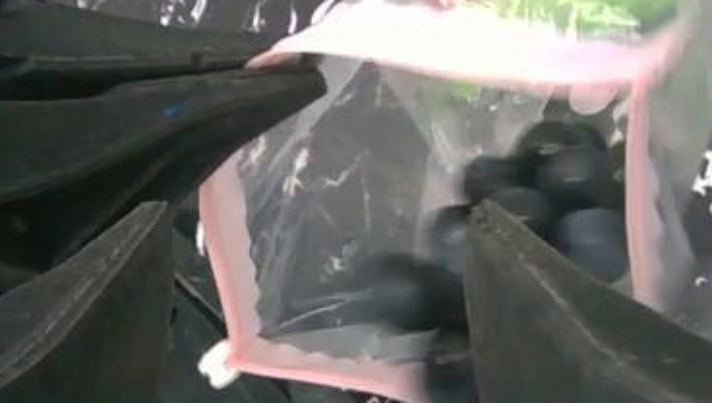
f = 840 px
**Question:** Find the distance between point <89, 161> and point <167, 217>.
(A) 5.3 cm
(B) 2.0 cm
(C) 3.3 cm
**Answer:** C

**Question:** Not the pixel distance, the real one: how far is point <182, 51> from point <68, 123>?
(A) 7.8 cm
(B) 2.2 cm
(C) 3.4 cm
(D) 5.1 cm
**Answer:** C

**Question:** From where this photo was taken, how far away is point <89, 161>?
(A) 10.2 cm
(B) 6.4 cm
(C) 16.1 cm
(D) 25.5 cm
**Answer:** C

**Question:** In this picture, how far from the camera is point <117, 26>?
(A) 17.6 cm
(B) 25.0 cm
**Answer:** A

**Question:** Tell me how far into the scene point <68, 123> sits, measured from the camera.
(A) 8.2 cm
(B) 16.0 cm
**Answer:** B

